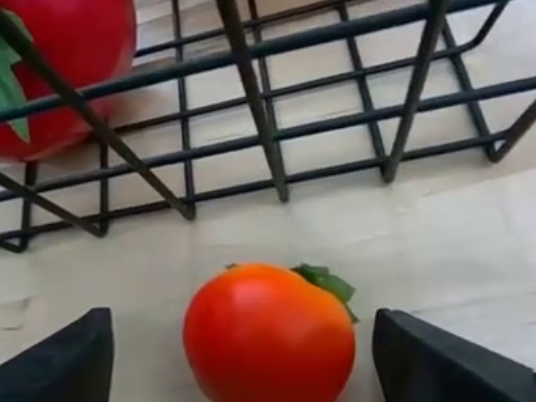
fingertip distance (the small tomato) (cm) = 2
